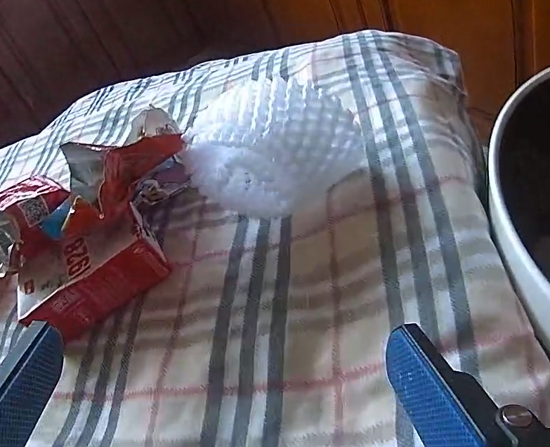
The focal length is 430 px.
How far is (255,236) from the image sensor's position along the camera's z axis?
230 mm

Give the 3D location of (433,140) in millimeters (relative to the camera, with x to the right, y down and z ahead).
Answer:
(80, -40, 205)

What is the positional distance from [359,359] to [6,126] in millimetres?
1539

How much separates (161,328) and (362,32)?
0.286m

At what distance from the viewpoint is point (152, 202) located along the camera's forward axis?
10.40 inches

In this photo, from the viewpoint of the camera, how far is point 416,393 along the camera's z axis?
0.320 feet

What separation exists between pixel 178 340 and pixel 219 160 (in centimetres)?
8.7

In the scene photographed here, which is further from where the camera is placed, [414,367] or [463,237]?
[463,237]

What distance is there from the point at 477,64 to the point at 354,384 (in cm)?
70.8

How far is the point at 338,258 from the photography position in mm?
195

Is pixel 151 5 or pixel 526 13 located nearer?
pixel 526 13

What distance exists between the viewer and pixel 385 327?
0.161m

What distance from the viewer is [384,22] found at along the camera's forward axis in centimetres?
79.4

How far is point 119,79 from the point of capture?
1.448m

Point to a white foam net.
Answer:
(275, 159)

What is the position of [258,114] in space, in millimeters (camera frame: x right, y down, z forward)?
(-7, -48, 190)

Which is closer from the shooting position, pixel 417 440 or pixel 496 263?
pixel 417 440

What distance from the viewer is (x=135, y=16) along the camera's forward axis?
136.2cm
